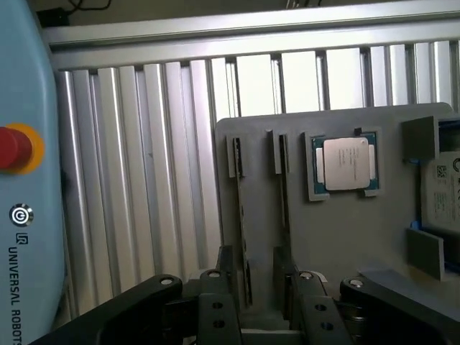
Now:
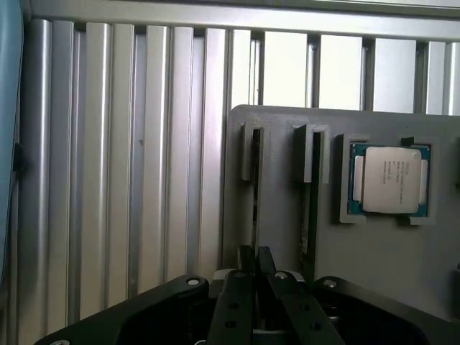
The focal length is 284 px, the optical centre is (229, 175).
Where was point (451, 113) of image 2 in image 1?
[394, 102]
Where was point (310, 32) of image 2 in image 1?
[272, 52]
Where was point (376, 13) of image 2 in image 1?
[324, 29]
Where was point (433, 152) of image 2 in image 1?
[377, 137]
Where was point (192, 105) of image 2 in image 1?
[186, 122]
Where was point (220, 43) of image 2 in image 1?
[202, 71]
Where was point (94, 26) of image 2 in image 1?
[103, 71]
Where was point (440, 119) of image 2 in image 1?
[383, 110]
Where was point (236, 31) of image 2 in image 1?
[213, 59]
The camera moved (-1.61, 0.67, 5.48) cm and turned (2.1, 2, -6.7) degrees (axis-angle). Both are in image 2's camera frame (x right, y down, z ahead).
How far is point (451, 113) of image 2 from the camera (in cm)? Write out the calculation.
Same point in image 1: (394, 102)
Lens distortion: small
Corrected for the turn = (394, 102) rotated by (-2.1, -2, 6.7) degrees = (386, 133)
Disparity in x = 386 − 451 = -65 px
Pixels from centre = 386 − 229 = 157 px
Depth = (focal length × move right − pixels from centre × move ahead) / disparity = (284 × (-1.61) − 157 × 5.48) / (-65) = (-457.24 − 860.36) / (-65) = -1317.6 / (-65) = 20.3 cm
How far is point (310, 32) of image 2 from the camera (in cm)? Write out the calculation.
Same point in image 1: (272, 52)
Lens distortion: small
Corrected for the turn = (272, 52) rotated by (-2.1, -2, 6.7) degrees = (275, 70)
Disparity in y = 70 − 32 = 38 px
Pixels from centre = 70 − 175 = -105 px
Depth = (focal length × move down − pixels from centre × move ahead) / disparity = (284 × 0.67 − (-105) × 5.48) / 38 = (190.28 − (-575.4)) / 38 = 765.68 / 38 = 20.1 cm
